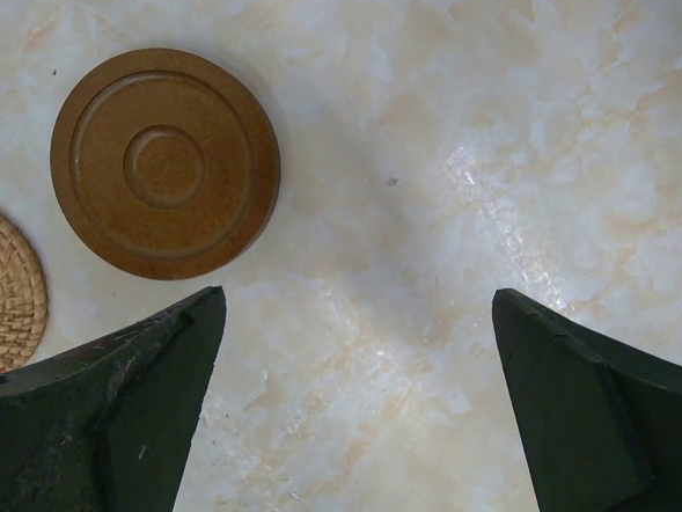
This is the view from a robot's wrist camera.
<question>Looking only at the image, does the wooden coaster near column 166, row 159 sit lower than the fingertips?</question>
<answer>No</answer>
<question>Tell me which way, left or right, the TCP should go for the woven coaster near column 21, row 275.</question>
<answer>Left</answer>
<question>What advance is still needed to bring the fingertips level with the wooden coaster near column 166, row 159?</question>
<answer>8.9 cm</answer>
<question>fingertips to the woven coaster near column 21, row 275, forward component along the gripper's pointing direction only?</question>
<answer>5.3 cm</answer>
